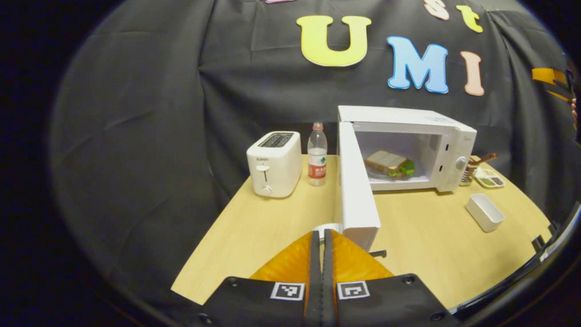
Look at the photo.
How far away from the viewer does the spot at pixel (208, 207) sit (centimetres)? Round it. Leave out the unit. 94
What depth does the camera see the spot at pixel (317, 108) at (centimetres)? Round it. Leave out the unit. 77
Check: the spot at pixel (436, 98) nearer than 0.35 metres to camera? Nope
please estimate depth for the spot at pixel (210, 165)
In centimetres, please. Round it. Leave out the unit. 96
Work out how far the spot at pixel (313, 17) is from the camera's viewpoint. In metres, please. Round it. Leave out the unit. 0.59
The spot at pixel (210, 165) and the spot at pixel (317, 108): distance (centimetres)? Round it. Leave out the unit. 67
